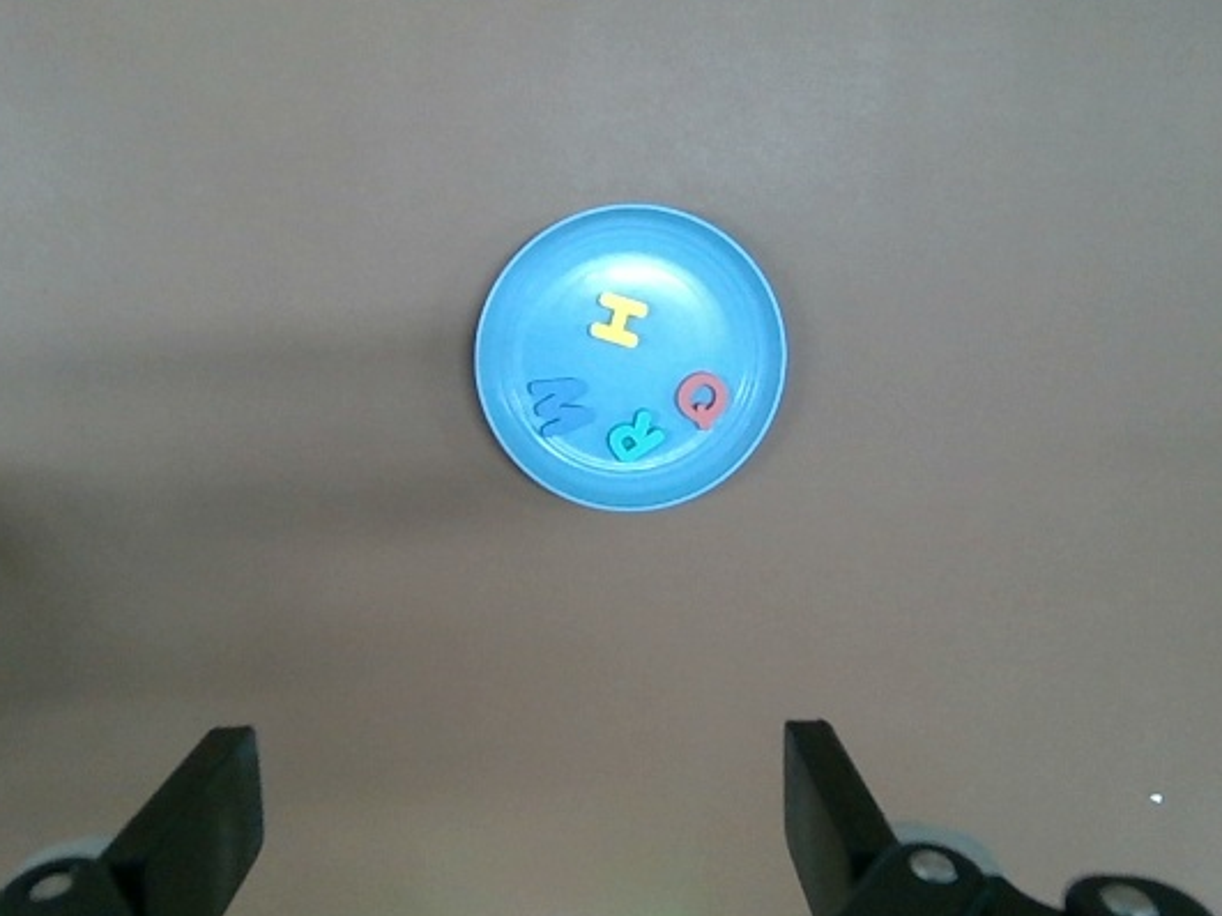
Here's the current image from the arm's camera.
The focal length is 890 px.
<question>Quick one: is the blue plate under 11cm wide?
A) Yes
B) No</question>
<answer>B</answer>
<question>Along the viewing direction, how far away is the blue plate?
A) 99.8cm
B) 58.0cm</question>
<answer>B</answer>
